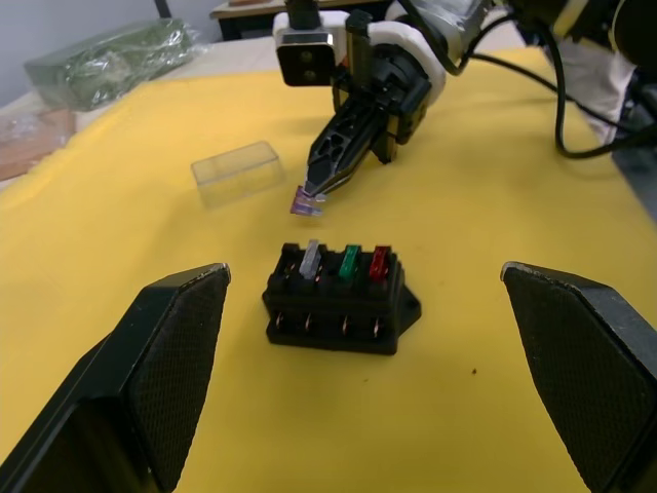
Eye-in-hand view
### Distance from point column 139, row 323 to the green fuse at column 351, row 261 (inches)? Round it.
roughly 5in

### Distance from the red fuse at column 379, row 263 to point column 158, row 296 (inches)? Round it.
roughly 5in

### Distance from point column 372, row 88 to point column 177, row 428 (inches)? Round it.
roughly 10in

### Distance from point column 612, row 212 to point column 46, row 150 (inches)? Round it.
roughly 22in

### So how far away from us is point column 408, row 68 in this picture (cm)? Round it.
roughly 27cm

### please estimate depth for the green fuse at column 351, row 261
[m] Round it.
roughly 0.19m

